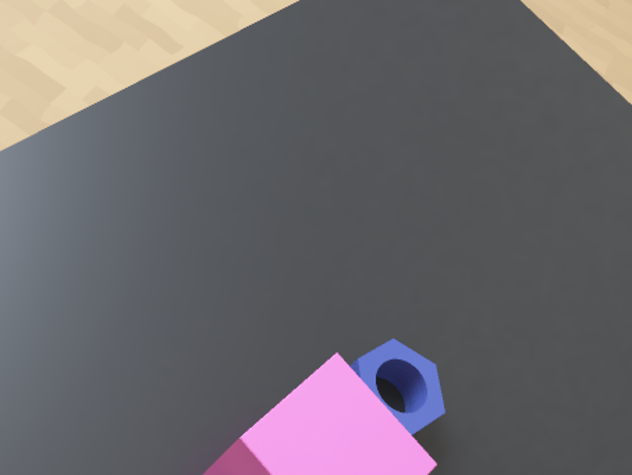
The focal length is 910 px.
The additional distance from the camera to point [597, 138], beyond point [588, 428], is 10.1 centimeters.
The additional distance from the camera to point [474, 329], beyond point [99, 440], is 8.7 centimeters.
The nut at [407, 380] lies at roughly 34.5 centimeters from the camera.
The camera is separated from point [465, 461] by 34.7 centimeters.
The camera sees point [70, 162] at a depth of 34.3 centimeters.
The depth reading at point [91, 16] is 38.6 centimeters.
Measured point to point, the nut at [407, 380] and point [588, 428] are 8.6 centimeters apart.
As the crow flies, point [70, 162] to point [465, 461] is 18.7 centimeters.
